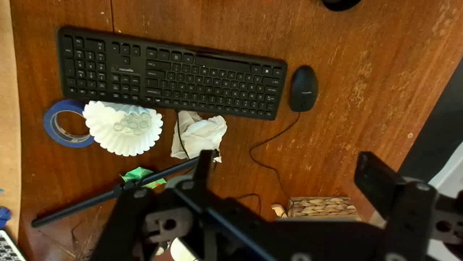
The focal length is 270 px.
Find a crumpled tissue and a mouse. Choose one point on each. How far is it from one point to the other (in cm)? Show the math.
Crumpled tissue: at (202, 135), depth ~ 62.4 cm
Mouse: at (303, 88), depth ~ 58.9 cm
Offset across the image ~ 25.1 cm
Depth offset = 62.4 - 58.9 = 3.5 cm
Total distance = sqrt(offset across the image**2 + depth offset**2) = sqrt(25.1**2 + 3.5**2) = 25.3 cm
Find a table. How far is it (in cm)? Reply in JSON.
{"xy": [326, 155], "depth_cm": 73.0}
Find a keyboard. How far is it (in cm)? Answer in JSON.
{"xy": [172, 74], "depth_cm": 54.4}
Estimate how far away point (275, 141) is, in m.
0.685
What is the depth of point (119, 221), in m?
0.092
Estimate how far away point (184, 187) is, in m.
0.113
